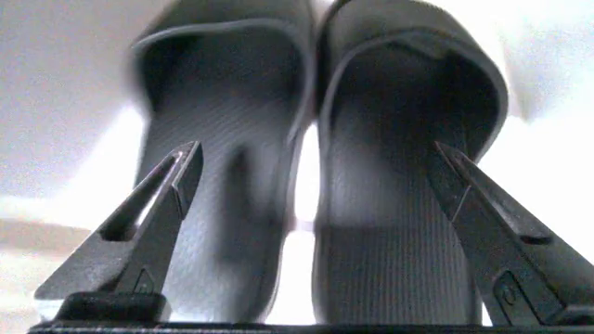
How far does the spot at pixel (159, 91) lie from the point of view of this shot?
The spot at pixel (159, 91) is at a depth of 20.7 centimeters.
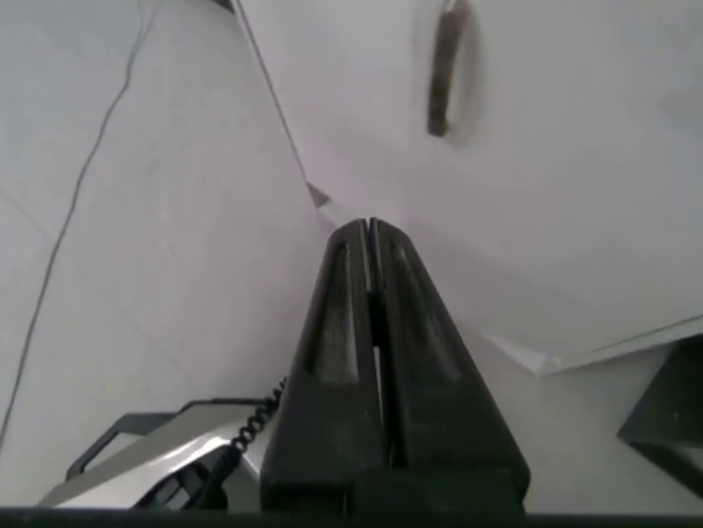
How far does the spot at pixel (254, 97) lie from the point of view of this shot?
The spot at pixel (254, 97) is at a depth of 121.8 centimeters.
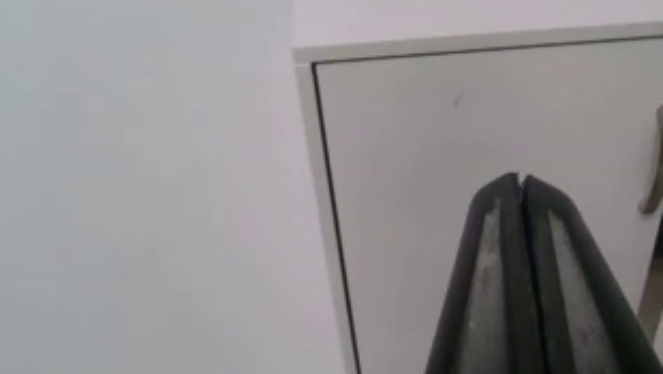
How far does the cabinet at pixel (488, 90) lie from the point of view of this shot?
The cabinet at pixel (488, 90) is at a depth of 45.9 centimeters.
